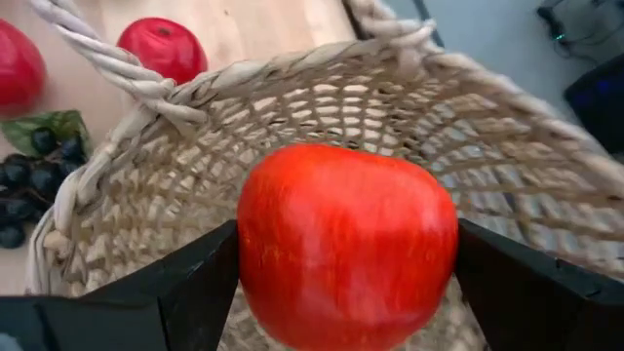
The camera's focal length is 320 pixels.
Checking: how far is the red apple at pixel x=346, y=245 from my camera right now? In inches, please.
roughly 3.2 inches

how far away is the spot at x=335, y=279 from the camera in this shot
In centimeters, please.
roughly 8.1 centimeters

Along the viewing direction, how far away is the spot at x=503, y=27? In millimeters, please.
roughly 1878 millimeters

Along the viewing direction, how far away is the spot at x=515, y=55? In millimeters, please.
roughly 1836 millimeters

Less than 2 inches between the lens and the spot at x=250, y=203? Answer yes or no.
no

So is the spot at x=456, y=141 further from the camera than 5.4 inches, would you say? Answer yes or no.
yes

